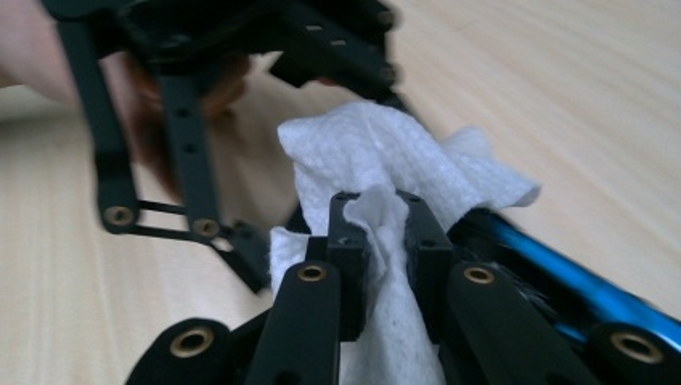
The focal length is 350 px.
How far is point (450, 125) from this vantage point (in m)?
0.180

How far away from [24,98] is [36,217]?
0.119 m

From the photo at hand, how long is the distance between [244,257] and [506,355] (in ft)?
0.262

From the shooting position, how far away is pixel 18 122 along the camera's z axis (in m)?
0.227

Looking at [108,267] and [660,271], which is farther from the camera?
[108,267]

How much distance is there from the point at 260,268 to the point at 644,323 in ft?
0.358

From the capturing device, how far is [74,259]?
6.38 inches

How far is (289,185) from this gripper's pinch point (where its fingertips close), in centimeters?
6.9

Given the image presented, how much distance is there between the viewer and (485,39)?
217 millimetres

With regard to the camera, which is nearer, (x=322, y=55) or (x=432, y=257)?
(x=432, y=257)

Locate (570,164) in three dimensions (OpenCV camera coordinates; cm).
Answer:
(10.5, -1.3, 15.8)

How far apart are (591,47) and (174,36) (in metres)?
0.222

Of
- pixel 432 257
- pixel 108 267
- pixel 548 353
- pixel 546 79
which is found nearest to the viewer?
pixel 548 353

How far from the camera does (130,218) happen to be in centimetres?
9.6

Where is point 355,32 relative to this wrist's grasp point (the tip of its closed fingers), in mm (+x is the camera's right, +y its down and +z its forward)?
(-3, -69, 23)

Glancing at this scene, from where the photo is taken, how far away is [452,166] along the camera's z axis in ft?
0.310

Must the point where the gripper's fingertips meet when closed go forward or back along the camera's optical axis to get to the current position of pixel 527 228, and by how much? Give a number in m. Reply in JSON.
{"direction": "forward", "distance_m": 0.031}

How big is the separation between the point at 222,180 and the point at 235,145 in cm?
2.4

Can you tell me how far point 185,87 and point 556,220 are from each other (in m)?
0.147

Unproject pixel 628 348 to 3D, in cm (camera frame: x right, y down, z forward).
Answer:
(4.3, 2.3, 5.2)

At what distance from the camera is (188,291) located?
146mm

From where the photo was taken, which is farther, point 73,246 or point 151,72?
point 73,246

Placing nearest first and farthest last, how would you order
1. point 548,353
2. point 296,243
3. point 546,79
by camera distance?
point 548,353 → point 296,243 → point 546,79

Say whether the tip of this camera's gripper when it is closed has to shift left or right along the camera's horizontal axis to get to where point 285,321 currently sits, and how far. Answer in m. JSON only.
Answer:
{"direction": "left", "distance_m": 0.018}

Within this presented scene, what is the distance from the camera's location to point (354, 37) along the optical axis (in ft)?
0.425

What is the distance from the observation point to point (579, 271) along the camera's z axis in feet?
0.348

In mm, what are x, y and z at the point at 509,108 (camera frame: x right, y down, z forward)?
(89, -44, 182)
